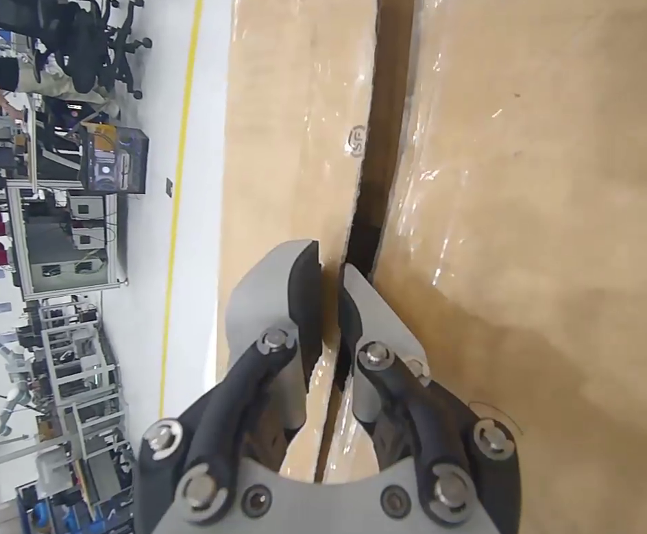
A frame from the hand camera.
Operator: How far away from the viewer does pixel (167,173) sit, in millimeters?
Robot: 2280 mm
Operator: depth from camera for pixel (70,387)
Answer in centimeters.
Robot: 418.9 cm
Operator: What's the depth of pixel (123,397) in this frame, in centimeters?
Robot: 432.6 cm
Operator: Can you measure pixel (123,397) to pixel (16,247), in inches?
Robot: 97.2 in
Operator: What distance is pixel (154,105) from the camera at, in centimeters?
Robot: 232.2 cm
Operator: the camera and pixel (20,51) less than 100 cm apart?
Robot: no
